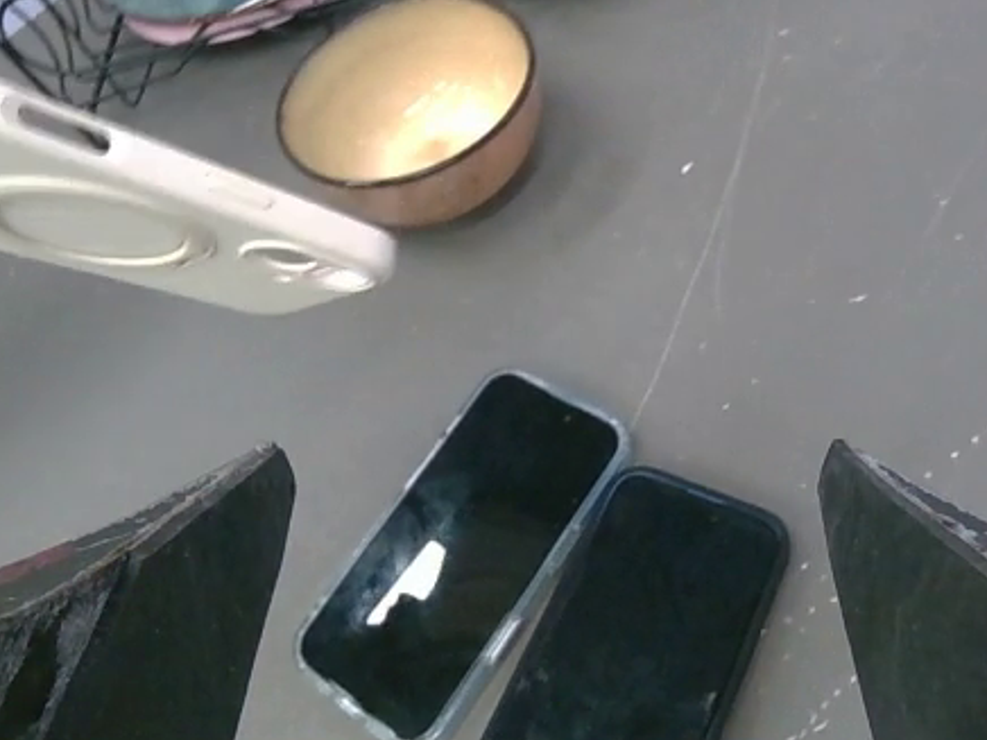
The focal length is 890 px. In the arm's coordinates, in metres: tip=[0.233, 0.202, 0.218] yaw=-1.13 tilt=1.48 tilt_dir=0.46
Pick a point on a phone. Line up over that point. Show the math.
Phone: pixel (603, 736)
Going straight down, the gripper lands at: (675, 717)
Offset right in the picture ≈ -0.026 m
Offset up in the picture ≈ -0.006 m
Picture right, in the arm's axes = (cos(yaw), sin(yaw)) = (cos(-1.13), sin(-1.13)) = (0.427, -0.904)
Picture up, in the arm's axes = (-sin(yaw), cos(yaw)) = (0.904, 0.427)
Move = offset right × picture right + offset up × picture up = -0.026 × (0.427, -0.904) + (-0.006) × (0.904, 0.427) = (-0.017, 0.021) m
New position = tip + move = (0.233, 0.202) + (-0.017, 0.021) = (0.216, 0.223) m
Length of the move = √((-0.017)² + 0.021²) = 0.027 m
Lined up already (within 0.02 m)? 0.027 ≥ 0.02, so no
